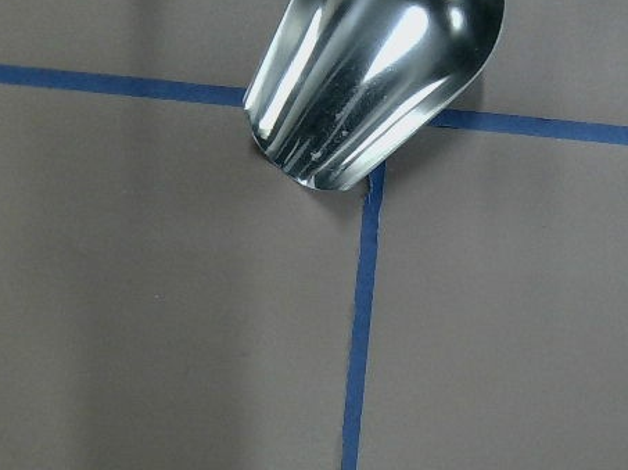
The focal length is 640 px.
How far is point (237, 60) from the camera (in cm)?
34.5
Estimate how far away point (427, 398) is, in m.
0.361
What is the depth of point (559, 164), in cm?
35.4
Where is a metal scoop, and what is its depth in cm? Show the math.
Position in the image: (390, 27)
Edges: (287, 7), (458, 93)
Size in pixels = sqrt((458 - 287)^2 + (93 - 7)^2) = 191 px
Actual size: about 9.5 cm
Distance = focal length * actual size / size in pixels = 640 * 9.5 / 191 = 31.8 cm
